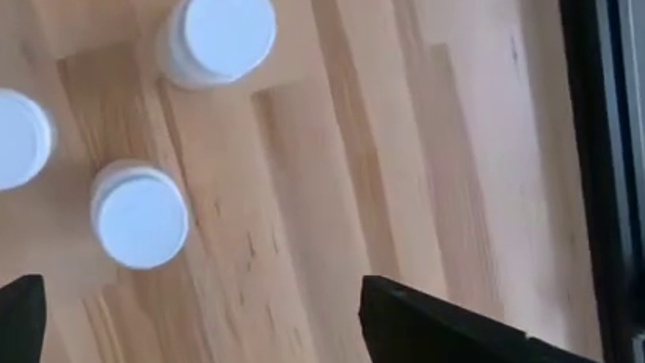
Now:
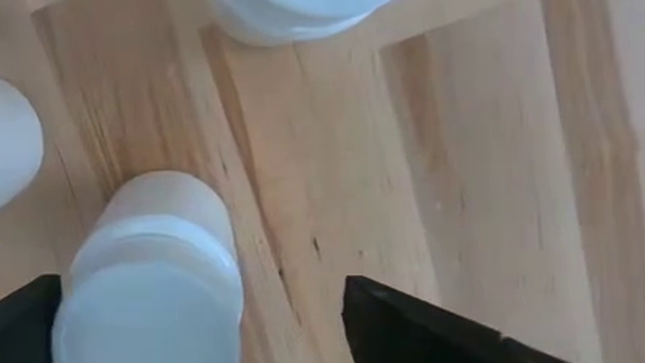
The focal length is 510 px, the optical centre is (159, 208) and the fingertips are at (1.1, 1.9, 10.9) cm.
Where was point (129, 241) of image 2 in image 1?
[130, 177]
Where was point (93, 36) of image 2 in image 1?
[91, 77]
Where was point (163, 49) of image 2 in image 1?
[132, 88]
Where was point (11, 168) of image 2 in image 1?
[52, 146]
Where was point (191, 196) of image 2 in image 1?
[153, 167]
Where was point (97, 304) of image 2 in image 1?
[124, 200]
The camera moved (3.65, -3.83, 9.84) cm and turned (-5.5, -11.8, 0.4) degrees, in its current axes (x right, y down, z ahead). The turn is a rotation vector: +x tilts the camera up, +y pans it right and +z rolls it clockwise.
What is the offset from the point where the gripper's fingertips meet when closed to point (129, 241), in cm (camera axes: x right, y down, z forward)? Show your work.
Same point in image 1: (130, 177)
Lens distortion: small
With the camera's turn undone = (130, 177) rotated by (5.5, 11.8, -0.4) degrees = (236, 127)
Disparity in y = 127 - 241 = -114 px
Pixels from centre = 127 - 208 = -81 px
Depth = (focal length * move down - pixels from centre * move ahead) / disparity = (510 * (-3.83) - (-81) * 9.84) / (-114) = (-1953.3 - (-797.04)) / (-114) = -1156.26 / (-114) = 10.1 cm
Right of the camera = (x - centre x) * depth / focal length = (129 - 159) * 10.1 / 510 = -0.6 cm
Down from the camera = (y - centre y) * depth / focal length = (241 - 208) * 10.1 / 510 = 0.7 cm
From the fingertips = (right, down, depth) - fingertips = (-0.6, 0.7, 10.1) - (1.1, 1.9, 10.9) = (-1.7, -1.2, -0.8) cm
Would closing now pinch that exact spot? maybe
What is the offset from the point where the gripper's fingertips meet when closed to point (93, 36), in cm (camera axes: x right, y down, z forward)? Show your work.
Same point in image 1: (91, 77)
Lens distortion: small
With the camera's turn undone = (91, 77) rotated by (5.5, 11.8, -0.4) degrees = (195, 24)
Disparity in x = 195 - 93 = 102 px
Pixels from centre = 195 - 159 = 36 px
Depth = (focal length * move right - pixels from centre * move ahead) / disparity = (510 * 3.65 - 36 * 9.84) / 102 = (1861.5 - 354.24) / 102 = 1507.26 / 102 = 14.8 cm
Right of the camera = (x - centre x) * depth / focal length = (93 - 159) * 14.8 / 510 = -1.9 cm
Down from the camera = (y - centre y) * depth / focal length = (36 - 208) * 14.8 / 510 = -5.0 cm
From the fingertips = (right, down, depth) - fingertips = (-1.9, -5.0, 14.8) - (1.1, 1.9, 10.9) = (-3.0, -6.9, 3.9) cm
Would closing now pinch that exact spot? no
